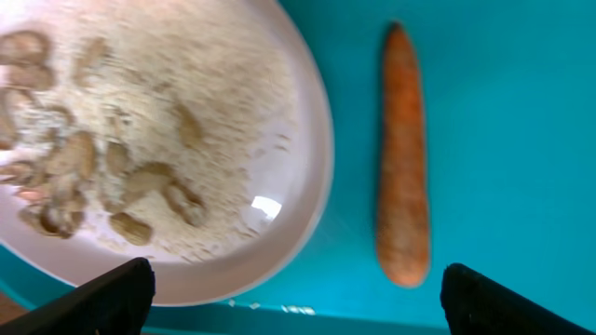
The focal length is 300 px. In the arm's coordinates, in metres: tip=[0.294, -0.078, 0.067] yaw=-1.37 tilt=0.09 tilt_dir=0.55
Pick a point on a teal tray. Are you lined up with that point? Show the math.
Teal tray: at (507, 49)
Going straight down, the gripper lands at: (301, 185)
Gap right in the picture ≈ 0.095 m
Gap up in the picture ≈ 0.069 m
Picture right, in the arm's axes = (cos(yaw), sin(yaw)) = (cos(-1.37), sin(-1.37)) = (0.199, -0.980)
Picture up, in the arm's axes = (-sin(yaw), cos(yaw)) = (0.980, 0.199)
Move = gap right * picture right + gap up * picture up = 0.095 * (0.199, -0.980) + 0.069 * (0.980, 0.199) = (0.087, -0.079) m
Goal = tip + move = (0.294, -0.078) + (0.087, -0.079) = (0.381, -0.157) m
Distance to move = sqrt(0.087^2 + (-0.079)^2) = 0.118 m
Lined up (within 0.02 m)? 0.118 >= 0.02, so no
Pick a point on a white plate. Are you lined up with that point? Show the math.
White plate: at (73, 260)
Going straight down, the gripper lands at: (301, 185)
Gap right in the picture ≈ -0.134 m
Gap up in the picture ≈ -0.050 m
Picture right, in the arm's axes = (cos(yaw), sin(yaw)) = (cos(-1.37), sin(-1.37)) = (0.199, -0.980)
Picture up, in the arm's axes = (-sin(yaw), cos(yaw)) = (0.980, 0.199)
Move = gap right * picture right + gap up * picture up = -0.134 * (0.199, -0.980) + (-0.050) * (0.980, 0.199) = (-0.076, 0.121) m
Goal = tip + move = (0.294, -0.078) + (-0.076, 0.121) = (0.218, 0.043) m
Distance to move = sqrt((-0.076)^2 + 0.121^2) = 0.143 m
Lined up (within 0.02 m)? 0.143 >= 0.02, so no
